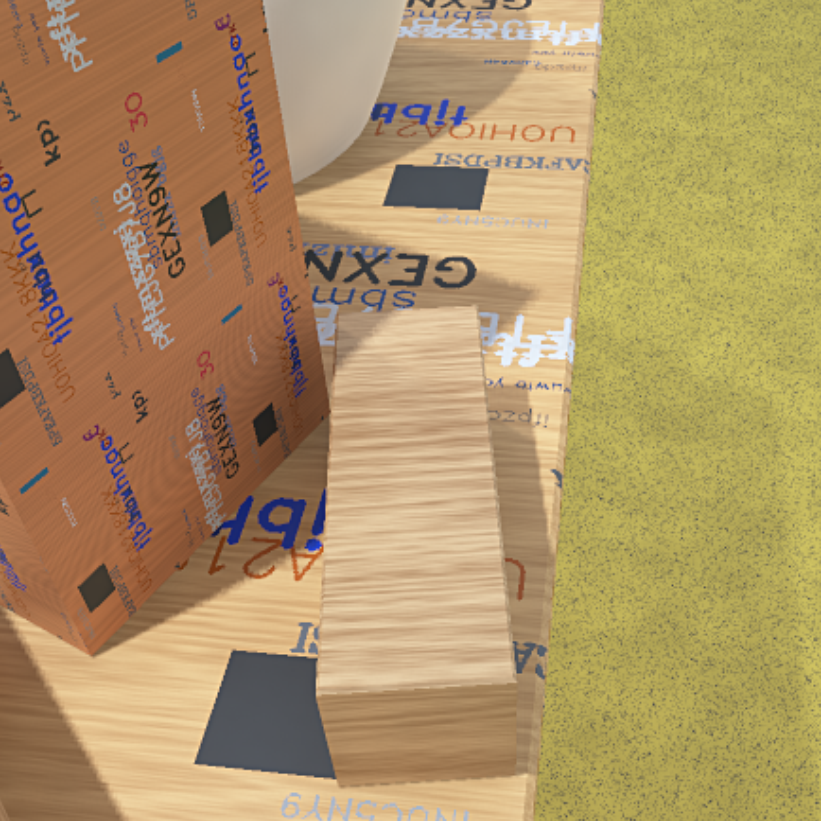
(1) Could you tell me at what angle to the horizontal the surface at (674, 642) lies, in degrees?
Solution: 0
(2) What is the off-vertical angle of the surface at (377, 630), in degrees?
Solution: 90
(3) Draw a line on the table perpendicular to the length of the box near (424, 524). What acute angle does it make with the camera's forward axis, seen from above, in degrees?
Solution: 89
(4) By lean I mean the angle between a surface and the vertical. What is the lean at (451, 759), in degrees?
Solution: 0
